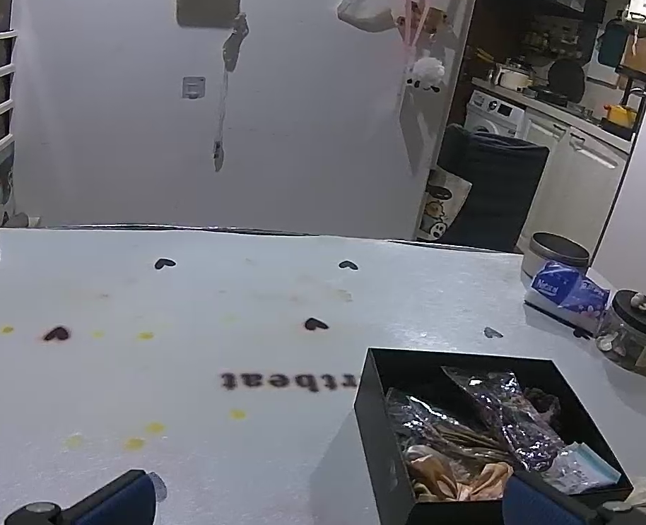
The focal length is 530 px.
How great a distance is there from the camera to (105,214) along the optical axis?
53.64 inches

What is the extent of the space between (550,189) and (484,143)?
1.23 meters

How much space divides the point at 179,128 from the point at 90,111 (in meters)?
0.24

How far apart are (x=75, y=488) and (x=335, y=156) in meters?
1.19

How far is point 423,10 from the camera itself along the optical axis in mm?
1254

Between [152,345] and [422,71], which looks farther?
[422,71]

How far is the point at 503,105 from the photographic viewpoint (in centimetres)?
300.5

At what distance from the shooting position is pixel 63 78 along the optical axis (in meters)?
1.18

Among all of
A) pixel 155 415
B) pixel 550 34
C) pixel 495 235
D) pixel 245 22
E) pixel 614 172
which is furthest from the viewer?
pixel 550 34

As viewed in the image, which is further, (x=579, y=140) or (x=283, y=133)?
(x=579, y=140)

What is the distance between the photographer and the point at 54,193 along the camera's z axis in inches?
51.37

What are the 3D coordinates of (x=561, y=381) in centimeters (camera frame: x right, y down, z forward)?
(23.7, 11.1, 47.6)

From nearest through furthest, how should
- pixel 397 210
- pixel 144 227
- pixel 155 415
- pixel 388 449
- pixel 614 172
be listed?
1. pixel 388 449
2. pixel 155 415
3. pixel 144 227
4. pixel 397 210
5. pixel 614 172

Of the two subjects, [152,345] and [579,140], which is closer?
[152,345]

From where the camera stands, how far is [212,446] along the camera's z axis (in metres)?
0.42

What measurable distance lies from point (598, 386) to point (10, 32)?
4.517 ft

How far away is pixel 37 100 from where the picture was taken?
1.19 metres

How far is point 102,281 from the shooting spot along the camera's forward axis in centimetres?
62.9

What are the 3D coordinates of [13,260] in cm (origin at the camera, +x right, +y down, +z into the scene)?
(-42.9, -1.9, 64.5)

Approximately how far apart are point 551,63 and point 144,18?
2856mm

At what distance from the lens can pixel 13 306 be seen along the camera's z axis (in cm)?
55.1

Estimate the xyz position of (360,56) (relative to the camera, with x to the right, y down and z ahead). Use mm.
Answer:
(94, -542, 1307)

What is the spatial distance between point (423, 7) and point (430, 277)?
0.84m
